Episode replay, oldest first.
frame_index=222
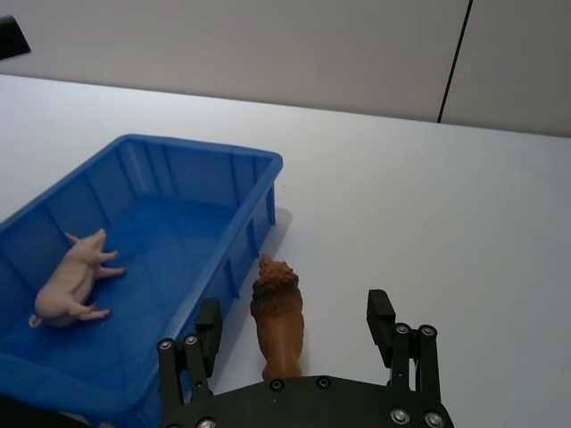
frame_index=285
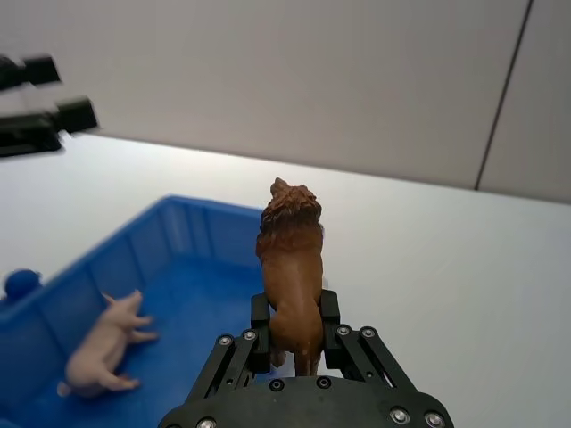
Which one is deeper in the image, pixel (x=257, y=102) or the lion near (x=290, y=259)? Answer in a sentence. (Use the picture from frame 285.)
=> That's pixel (x=257, y=102).
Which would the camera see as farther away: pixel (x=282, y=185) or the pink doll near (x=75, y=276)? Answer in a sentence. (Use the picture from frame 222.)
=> Pixel (x=282, y=185), it's more distant.
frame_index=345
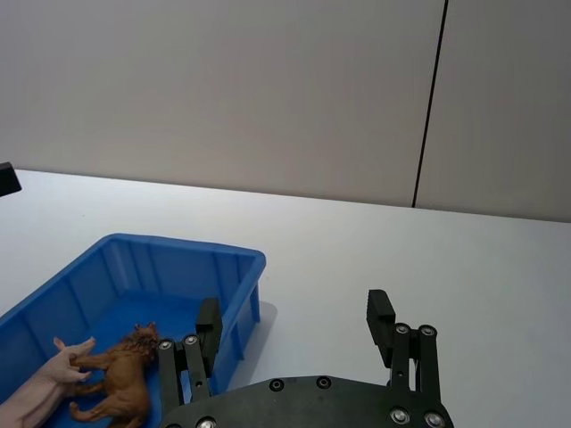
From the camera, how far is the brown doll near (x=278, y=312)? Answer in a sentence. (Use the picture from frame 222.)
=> I'd say 21.6 centimetres.
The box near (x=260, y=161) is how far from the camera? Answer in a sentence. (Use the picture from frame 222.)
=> The depth is 32.9 centimetres.
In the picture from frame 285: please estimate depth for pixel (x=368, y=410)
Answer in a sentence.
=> Its depth is about 10.0 centimetres.
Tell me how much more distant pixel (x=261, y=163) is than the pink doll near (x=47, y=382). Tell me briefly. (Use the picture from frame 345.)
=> Approximately 33.1 centimetres.
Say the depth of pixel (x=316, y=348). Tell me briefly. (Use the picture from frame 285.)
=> About 14.9 centimetres.
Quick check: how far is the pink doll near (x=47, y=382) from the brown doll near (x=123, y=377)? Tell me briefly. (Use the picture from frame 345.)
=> 5.4 centimetres or so.
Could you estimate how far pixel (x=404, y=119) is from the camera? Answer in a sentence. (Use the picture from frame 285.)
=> I'd say 50.8 centimetres.
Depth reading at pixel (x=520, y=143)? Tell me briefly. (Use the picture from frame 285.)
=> 46.5 centimetres.
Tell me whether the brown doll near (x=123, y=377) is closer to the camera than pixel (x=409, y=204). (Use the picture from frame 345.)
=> Yes
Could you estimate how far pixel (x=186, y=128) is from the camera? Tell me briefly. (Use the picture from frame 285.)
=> Roughly 66.2 centimetres.
